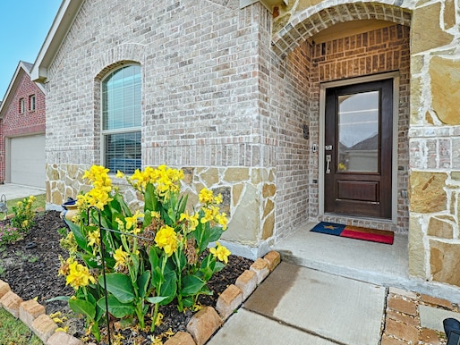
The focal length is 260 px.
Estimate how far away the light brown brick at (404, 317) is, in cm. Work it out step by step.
Edges: (385, 312), (419, 323)
Actual span ~ 27.7 cm
Apparent span = sqrt((419 - 385)**2 + (323 - 312)**2) = 36 px
Distance from the camera = focal length * actual span / apparent span = 260 * 27.7 / 36 = 200.1 cm
